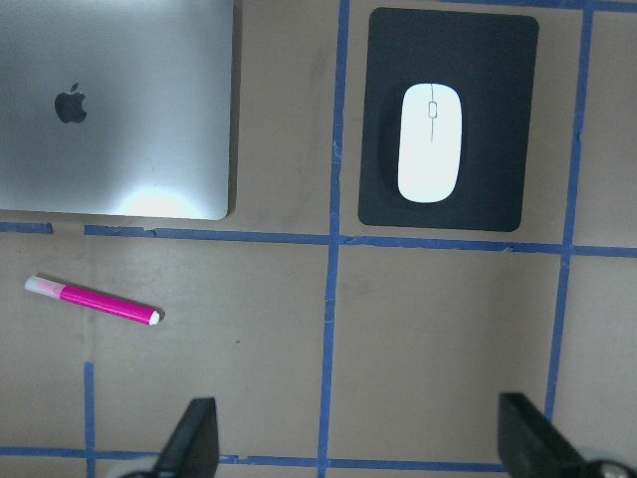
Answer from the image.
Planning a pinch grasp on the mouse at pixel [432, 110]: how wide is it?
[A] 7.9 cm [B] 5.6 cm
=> B
